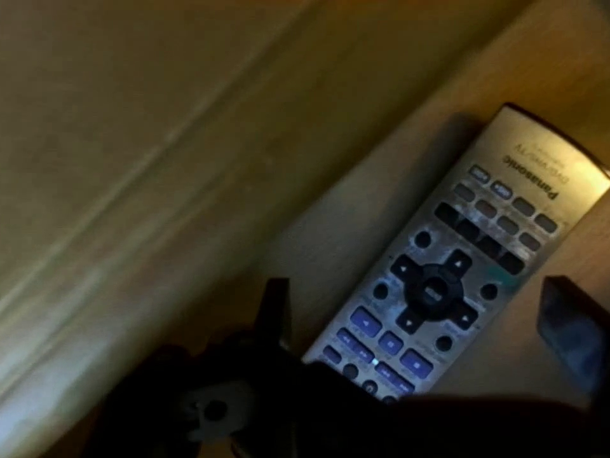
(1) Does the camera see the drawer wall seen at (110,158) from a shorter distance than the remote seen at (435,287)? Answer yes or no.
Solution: Yes
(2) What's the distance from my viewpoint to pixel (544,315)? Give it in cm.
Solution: ~15.3 cm
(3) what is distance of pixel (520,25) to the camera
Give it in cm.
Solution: ~19.7 cm
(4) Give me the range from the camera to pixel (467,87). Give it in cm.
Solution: ~20.2 cm
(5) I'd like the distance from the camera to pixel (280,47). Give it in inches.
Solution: ~2.4 in
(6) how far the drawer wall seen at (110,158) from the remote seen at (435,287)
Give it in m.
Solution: ~0.144 m
